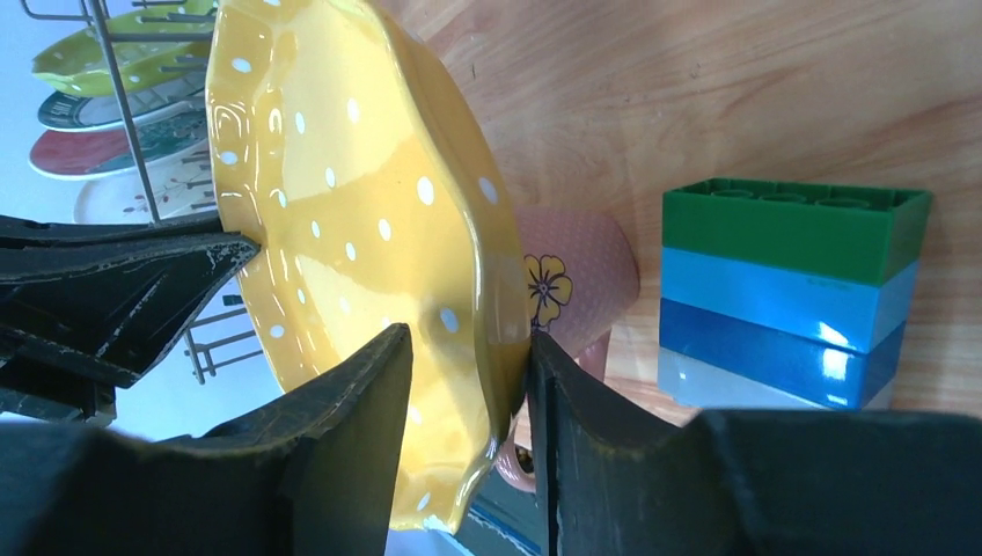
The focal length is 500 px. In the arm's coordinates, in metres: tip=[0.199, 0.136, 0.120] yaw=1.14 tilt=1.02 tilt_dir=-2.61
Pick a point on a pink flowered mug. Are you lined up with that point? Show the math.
Pink flowered mug: pixel (581, 266)
Spot straight below the gripper: (465, 335)
Gap right in the picture ~ -0.011 m (as if seen from straight overhead; perspective puts the point's pixel right of the landing spot)
Gap up in the picture ~ 0.005 m
Picture right, in the arm's axes = (cos(yaw), sin(yaw)) = (cos(1.14), sin(1.14)) = (0.418, 0.909)
Picture up, in the arm's axes = (-sin(yaw), cos(yaw)) = (-0.909, 0.418)
Move = gap right * picture right + gap up * picture up = -0.011 * (0.418, 0.909) + 0.005 * (-0.909, 0.418) = (-0.009, -0.008) m
Target = tip + move = (0.199, 0.136) + (-0.009, -0.008) = (0.190, 0.128) m
Distance to move = sqrt((-0.009)**2 + (-0.008)**2) = 0.012 m
Lined up (within 0.02 m)? 0.012 < 0.02, so yes
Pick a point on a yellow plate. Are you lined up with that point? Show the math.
Yellow plate: pixel (359, 188)
Spot straight below the gripper: (465, 335)
Gap right in the picture ~ -0.060 m
Gap up in the picture ~ 0.036 m
Picture right, in the arm's axes = (cos(yaw), sin(yaw)) = (cos(1.14), sin(1.14)) = (0.418, 0.909)
Picture up, in the arm's axes = (-sin(yaw), cos(yaw)) = (-0.909, 0.418)
Move = gap right * picture right + gap up * picture up = -0.060 * (0.418, 0.909) + 0.036 * (-0.909, 0.418) = (-0.058, -0.039) m
Target = tip + move = (0.199, 0.136) + (-0.058, -0.039) = (0.141, 0.097) m
Distance to move = sqrt((-0.058)**2 + (-0.039)**2) = 0.070 m
Lined up (within 0.02 m)? 0.070 >= 0.02, so no
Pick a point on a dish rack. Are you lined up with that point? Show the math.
Dish rack: pixel (203, 350)
Spot straight below the gripper: (465, 335)
Gap right in the picture ~ -0.330 m
Gap up in the picture ~ -0.137 m
Picture right, in the arm's axes = (cos(yaw), sin(yaw)) = (cos(1.14), sin(1.14)) = (0.418, 0.909)
Picture up, in the arm's axes = (-sin(yaw), cos(yaw)) = (-0.909, 0.418)
Move = gap right * picture right + gap up * picture up = -0.330 * (0.418, 0.909) + (-0.137) * (-0.909, 0.418) = (-0.013, -0.357) m
Target = tip + move = (0.199, 0.136) + (-0.013, -0.357) = (0.186, -0.221) m
Distance to move = sqrt((-0.013)**2 + (-0.357)**2) = 0.357 m
Lined up (within 0.02 m)? 0.357 >= 0.02, so no
